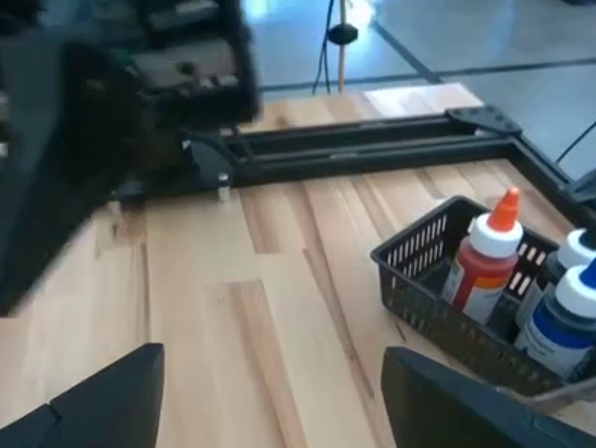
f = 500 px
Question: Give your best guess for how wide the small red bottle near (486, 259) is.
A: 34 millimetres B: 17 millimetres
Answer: A: 34 millimetres

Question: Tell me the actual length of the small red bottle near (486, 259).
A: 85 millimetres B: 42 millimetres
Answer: A: 85 millimetres

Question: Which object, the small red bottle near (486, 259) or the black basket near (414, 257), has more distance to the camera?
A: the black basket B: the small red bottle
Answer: A: the black basket

